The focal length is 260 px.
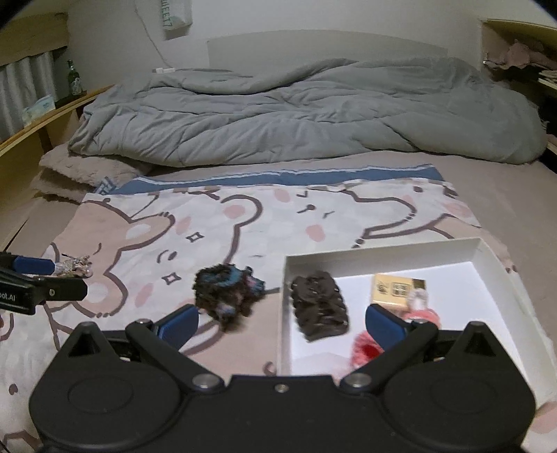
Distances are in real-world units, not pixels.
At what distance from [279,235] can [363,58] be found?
1.044 meters

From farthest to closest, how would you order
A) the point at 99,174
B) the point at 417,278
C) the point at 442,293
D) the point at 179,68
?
the point at 179,68 → the point at 99,174 → the point at 417,278 → the point at 442,293

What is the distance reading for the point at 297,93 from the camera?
0.842m

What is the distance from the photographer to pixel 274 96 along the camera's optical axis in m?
0.858

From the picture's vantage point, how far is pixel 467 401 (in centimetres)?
4.0

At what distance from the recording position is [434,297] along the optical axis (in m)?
0.316

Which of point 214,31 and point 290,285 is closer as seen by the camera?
point 290,285

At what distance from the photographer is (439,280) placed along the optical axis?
337 millimetres

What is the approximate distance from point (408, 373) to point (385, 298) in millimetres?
265

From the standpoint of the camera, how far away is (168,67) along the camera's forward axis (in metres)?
0.977

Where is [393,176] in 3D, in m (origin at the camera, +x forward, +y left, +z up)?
(0.574, -0.263, 0.157)

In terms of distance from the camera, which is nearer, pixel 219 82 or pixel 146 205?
pixel 146 205

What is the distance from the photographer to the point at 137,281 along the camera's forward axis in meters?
0.392

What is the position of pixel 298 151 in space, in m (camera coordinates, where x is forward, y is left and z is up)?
(0.704, -0.040, 0.255)

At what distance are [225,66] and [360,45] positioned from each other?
644 millimetres

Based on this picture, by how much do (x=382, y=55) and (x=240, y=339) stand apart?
1282 millimetres

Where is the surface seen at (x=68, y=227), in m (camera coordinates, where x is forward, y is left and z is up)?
(0.496, 0.561, 0.037)

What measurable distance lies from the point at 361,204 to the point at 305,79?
2.331 ft

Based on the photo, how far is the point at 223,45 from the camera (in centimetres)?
92.7

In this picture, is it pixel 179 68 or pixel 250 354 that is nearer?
pixel 250 354

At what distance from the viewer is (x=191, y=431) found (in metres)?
0.039

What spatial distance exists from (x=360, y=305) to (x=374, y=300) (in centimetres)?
3.0

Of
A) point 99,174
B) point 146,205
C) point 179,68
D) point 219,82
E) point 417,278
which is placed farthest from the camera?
point 179,68
